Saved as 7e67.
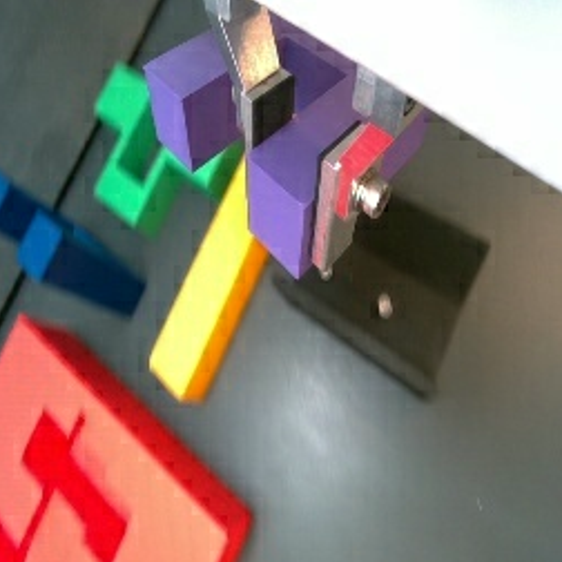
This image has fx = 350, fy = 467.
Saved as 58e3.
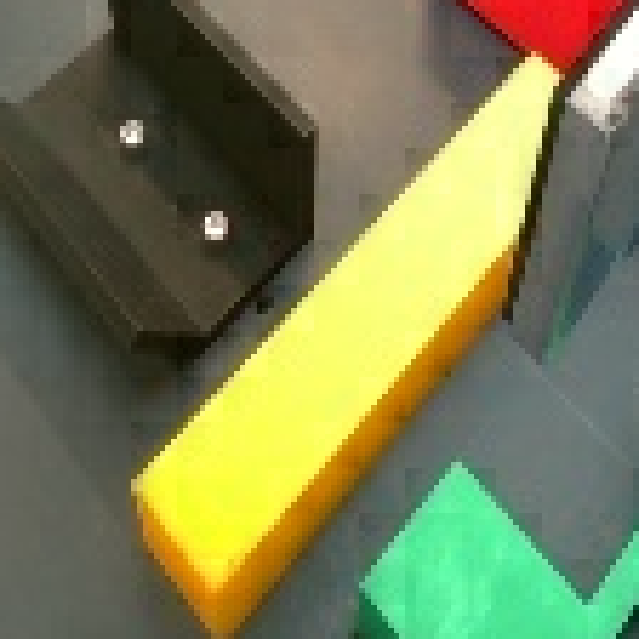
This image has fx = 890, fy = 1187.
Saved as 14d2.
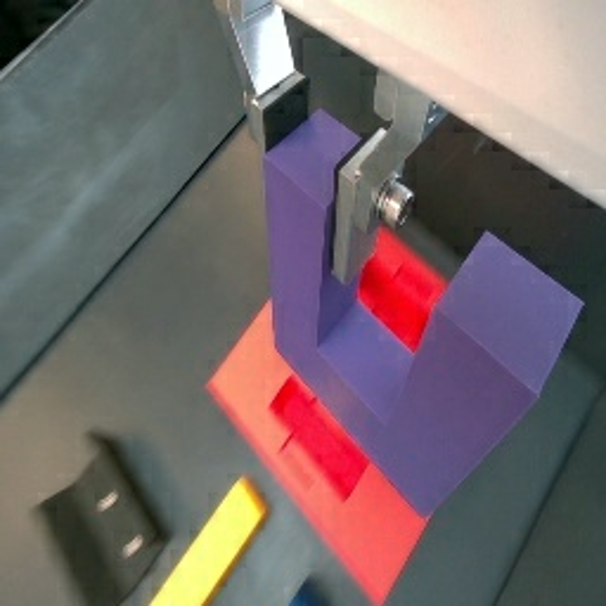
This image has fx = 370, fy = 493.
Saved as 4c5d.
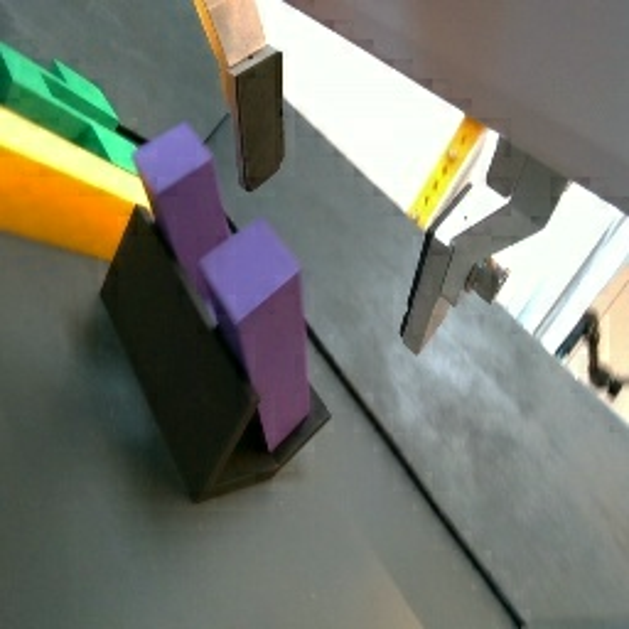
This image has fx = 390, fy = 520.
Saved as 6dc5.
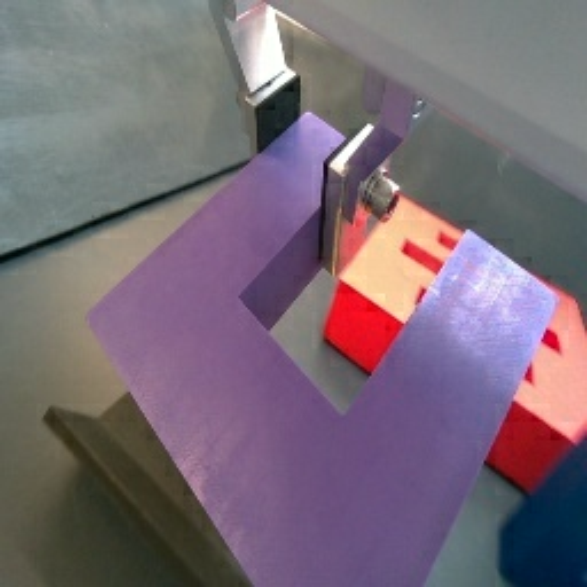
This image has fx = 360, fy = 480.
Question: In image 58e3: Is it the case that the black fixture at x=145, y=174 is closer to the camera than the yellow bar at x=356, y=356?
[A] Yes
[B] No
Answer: [B]

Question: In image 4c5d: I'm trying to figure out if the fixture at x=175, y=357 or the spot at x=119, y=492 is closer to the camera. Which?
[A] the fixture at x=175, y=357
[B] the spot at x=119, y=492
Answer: [B]

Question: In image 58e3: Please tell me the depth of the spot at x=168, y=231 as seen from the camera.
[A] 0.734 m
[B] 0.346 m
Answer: [B]

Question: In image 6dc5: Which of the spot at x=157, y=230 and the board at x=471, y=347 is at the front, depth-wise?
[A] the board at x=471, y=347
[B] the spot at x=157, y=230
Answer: [A]

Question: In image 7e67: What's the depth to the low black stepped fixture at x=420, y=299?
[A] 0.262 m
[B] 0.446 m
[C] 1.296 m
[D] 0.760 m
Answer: [A]

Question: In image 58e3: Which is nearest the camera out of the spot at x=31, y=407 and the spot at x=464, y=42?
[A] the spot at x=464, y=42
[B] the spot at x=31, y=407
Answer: [B]

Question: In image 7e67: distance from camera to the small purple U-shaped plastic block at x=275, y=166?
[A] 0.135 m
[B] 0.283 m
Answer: [A]

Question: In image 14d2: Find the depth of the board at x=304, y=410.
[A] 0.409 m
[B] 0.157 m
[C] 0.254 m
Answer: [A]

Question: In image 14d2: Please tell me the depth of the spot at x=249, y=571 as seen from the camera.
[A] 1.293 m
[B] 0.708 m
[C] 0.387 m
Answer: [C]

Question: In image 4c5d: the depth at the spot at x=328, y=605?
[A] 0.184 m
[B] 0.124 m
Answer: [A]

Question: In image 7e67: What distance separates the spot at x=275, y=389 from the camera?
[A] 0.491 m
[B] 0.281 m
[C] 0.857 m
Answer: [B]

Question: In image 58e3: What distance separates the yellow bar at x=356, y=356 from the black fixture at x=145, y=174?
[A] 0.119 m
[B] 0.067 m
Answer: [A]

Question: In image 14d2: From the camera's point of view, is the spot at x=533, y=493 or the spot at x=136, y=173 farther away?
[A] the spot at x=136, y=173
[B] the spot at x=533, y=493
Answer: [A]

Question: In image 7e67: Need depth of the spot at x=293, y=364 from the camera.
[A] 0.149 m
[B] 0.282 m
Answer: [B]

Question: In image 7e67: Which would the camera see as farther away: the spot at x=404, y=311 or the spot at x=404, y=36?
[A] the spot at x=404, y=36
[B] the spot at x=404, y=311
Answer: [B]

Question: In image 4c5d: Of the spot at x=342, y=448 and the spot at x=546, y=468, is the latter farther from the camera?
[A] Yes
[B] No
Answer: [A]

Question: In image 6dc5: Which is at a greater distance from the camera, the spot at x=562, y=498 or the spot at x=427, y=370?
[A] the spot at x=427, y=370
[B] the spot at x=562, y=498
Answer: [B]

